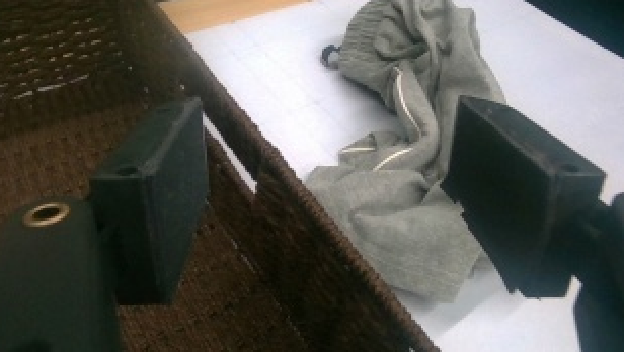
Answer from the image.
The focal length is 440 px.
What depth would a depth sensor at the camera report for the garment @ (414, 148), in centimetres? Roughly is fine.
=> 32 centimetres
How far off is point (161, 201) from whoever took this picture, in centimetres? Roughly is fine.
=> 8 centimetres
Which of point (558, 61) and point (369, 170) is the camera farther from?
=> point (558, 61)
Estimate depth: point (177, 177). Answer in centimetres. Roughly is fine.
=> 9 centimetres
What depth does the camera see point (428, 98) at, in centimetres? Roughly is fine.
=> 36 centimetres
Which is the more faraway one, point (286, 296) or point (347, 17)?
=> point (347, 17)
